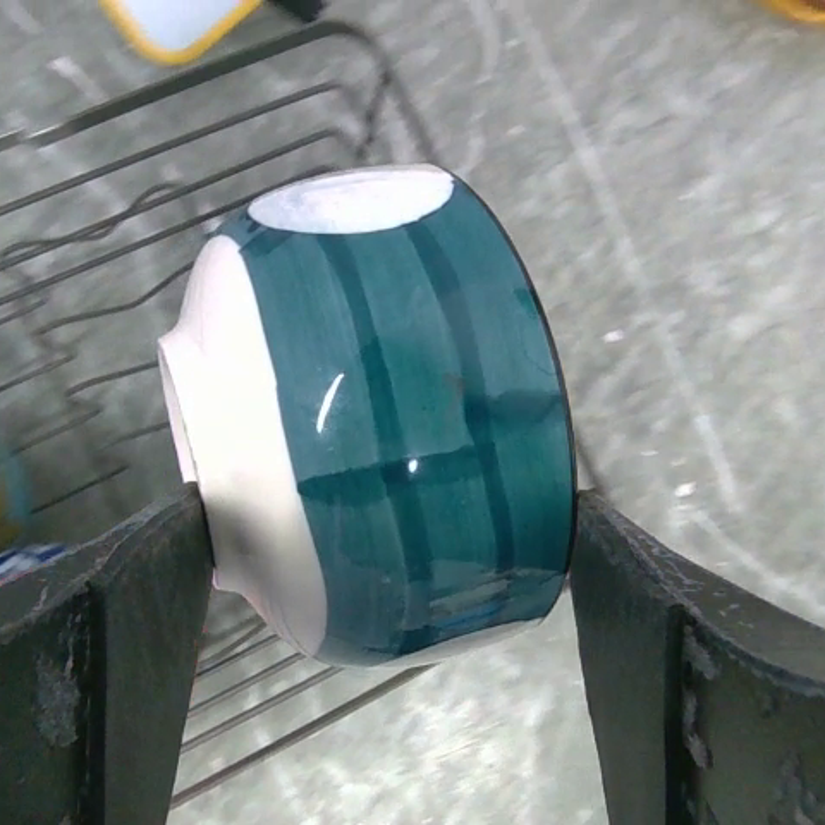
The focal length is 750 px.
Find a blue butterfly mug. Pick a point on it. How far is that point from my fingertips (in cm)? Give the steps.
Where the fingertips would meet: at (395, 504), depth ~ 14.9 cm
Blue butterfly mug: at (360, 365), depth ~ 12.2 cm
Ahead = object depth - fingertip depth = 12.2 - 14.9 = -2.7 cm
Right of the fingertips ~ -0.5 cm
Down from the fingertips ~ -2.6 cm
Straight-line distance = sqrt(ahead**2 + right**2 + down**2) = sqrt((-2.7)**2 + (-0.5)**2 + (-2.6)**2) = 3.8 cm
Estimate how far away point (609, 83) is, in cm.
43.9
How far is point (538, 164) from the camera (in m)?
0.428
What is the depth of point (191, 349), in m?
0.139
